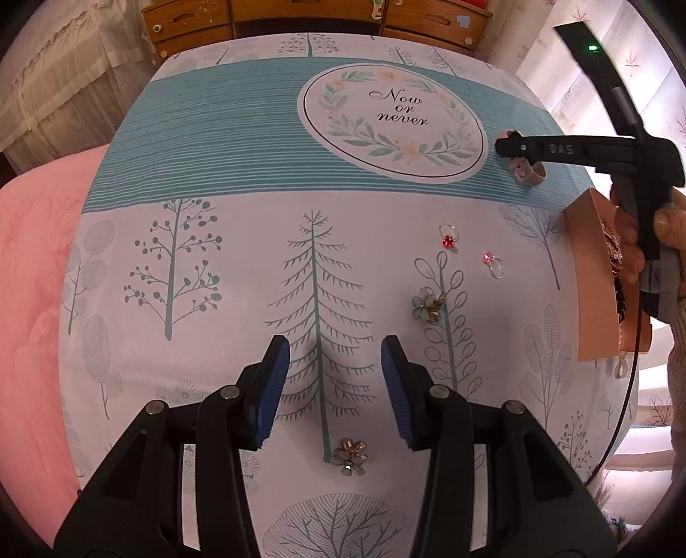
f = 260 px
> Quick one: the spot at (312, 126) or the spot at (326, 356), which is farther out from the camera?
Seen from the camera, of the spot at (326, 356) and the spot at (312, 126) the further one is the spot at (312, 126).
> distance camera the spot at (245, 112)
[inches]
In this image, the depth of the spot at (245, 112) is roughly 8.4 in.
> How far is the spot at (367, 474) to the spot at (485, 161) in inches?
The distance of the spot at (367, 474) from the spot at (485, 161) is about 11.1 in.
> how far away is the spot at (326, 356) from the spot at (410, 84)
[inches]
Going straight from the spot at (410, 84) to the spot at (326, 356) covers 12.1 in.
> For the spot at (367, 474) and the spot at (422, 229), whose distance to the camera is larger?
For the spot at (367, 474) versus the spot at (422, 229), the deeper object is the spot at (422, 229).
> Report the point-to-point distance between the spot at (312, 126) and the spot at (422, 229). [inches]
The distance separating the spot at (312, 126) and the spot at (422, 229) is roughly 5.2 in.
> What distance is the spot at (485, 161) from the camera at in inches?
The depth of the spot at (485, 161) is 8.5 in.
> From this vantage point, how far off is the spot at (410, 84) in inches?
In this image, the depth of the spot at (410, 84) is roughly 9.9 in.
